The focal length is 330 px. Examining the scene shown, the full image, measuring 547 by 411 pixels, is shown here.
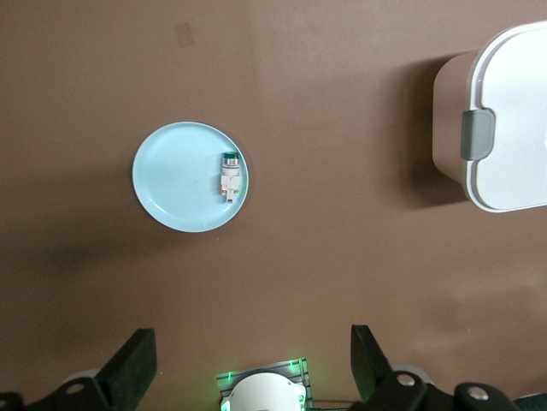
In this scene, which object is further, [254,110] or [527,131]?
[254,110]

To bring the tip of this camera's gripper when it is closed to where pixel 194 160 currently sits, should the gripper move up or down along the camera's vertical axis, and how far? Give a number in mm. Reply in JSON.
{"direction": "up", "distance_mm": 141}

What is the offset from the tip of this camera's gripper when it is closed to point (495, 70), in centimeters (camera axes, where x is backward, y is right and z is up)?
(-22.8, 27.2, 22.7)

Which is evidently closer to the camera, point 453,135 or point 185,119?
point 453,135

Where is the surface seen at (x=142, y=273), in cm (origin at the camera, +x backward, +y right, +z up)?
(-60.0, -24.4, -11.7)

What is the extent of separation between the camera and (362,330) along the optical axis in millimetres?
142

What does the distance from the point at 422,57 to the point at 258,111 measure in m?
0.277

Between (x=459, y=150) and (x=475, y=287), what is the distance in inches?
15.04

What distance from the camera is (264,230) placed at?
0.598 meters

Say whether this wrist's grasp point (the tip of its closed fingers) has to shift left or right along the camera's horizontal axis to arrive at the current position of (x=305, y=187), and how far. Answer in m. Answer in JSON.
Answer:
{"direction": "right", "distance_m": 0.061}

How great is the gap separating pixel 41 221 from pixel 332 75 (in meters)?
0.536

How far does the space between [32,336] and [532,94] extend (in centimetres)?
89.0

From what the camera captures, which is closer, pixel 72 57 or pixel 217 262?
pixel 72 57

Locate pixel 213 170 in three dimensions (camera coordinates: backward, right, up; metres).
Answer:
(-0.551, -0.105, 0.063)

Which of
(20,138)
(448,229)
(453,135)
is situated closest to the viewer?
(453,135)

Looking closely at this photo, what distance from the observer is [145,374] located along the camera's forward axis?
5.44 inches

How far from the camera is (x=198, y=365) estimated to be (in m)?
0.682

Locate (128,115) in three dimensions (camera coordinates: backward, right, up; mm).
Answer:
(-510, -228, 145)

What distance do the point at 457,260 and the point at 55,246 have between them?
2.470 ft

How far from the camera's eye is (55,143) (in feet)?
1.678

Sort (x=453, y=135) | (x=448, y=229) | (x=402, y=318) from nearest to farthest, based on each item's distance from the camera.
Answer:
(x=453, y=135)
(x=448, y=229)
(x=402, y=318)

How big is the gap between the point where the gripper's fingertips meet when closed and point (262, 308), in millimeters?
507

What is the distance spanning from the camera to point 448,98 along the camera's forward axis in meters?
0.477

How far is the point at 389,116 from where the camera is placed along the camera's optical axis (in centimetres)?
55.3

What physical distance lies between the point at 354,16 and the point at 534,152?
1.039 feet

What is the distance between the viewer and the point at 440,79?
50.6 centimetres

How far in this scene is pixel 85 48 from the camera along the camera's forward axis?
0.473m
